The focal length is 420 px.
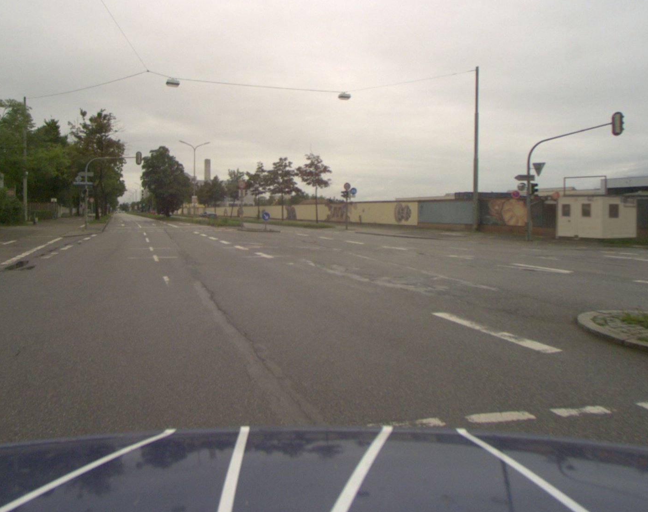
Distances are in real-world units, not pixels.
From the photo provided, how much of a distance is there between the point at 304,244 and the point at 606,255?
11467mm

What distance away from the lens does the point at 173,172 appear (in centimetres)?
5810

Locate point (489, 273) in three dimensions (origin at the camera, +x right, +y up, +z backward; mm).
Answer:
(3864, -372, -11380)

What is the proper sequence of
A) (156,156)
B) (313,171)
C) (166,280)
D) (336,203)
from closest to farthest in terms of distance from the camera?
(166,280)
(313,171)
(336,203)
(156,156)

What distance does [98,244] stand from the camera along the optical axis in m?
18.0

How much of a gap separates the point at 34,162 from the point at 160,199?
32.4 metres

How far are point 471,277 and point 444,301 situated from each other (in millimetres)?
3060

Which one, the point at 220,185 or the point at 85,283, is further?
the point at 220,185

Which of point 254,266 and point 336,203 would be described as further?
point 336,203

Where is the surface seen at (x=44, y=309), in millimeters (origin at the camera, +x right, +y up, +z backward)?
(-4706, -920, -6441)

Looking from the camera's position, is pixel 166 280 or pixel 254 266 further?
pixel 254 266

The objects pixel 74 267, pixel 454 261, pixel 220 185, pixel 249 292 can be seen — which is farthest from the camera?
pixel 220 185

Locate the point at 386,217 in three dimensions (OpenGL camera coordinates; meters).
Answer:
(5.31, 3.74, -40.95)

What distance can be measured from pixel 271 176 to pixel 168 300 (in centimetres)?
3982

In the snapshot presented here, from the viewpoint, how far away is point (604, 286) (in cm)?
985

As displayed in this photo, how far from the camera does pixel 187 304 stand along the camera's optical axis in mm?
7136

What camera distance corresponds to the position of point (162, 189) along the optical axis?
57535 millimetres

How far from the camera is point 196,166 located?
51.4 meters

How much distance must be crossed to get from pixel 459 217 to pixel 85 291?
1154 inches

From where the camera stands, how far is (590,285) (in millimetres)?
10091

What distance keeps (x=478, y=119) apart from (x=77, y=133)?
4238cm

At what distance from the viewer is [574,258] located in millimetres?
16207

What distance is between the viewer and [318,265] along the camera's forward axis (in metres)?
12.0
